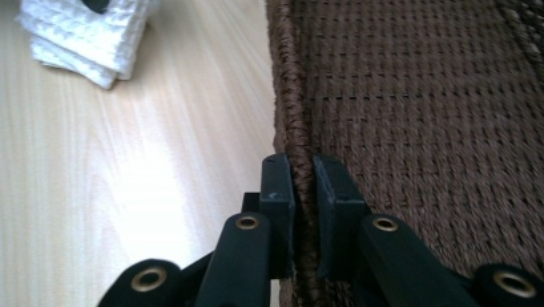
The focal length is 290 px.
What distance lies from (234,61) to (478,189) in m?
0.227

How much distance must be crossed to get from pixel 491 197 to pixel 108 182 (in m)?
0.282

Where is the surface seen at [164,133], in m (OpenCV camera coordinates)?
(-0.087, -0.016, 0.233)

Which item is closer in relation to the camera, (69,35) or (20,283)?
(20,283)

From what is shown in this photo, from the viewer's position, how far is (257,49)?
0.281 m

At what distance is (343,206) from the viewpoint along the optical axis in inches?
2.93

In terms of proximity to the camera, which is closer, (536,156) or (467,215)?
(467,215)

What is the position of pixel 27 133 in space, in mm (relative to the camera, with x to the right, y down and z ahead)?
(-195, -16, 227)

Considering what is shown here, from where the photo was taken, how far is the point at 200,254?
191 mm

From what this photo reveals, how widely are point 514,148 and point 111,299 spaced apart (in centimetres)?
28.8

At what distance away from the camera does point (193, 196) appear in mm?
210

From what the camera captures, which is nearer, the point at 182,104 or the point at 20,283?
the point at 20,283

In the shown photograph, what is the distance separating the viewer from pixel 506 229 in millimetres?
201

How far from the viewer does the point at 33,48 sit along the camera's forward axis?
250 mm

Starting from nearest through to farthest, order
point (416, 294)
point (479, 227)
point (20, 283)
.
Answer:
point (416, 294) → point (20, 283) → point (479, 227)

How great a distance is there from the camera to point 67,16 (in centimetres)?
23.5

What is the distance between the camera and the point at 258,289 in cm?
5.1

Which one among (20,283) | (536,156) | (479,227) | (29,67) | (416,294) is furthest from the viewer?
(29,67)

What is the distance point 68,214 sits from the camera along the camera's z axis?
0.199 meters

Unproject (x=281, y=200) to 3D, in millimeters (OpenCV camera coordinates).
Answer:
(2, 12, 77)

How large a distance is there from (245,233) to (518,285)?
54 mm

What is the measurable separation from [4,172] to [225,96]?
175 mm

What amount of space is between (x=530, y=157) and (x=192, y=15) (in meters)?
0.330
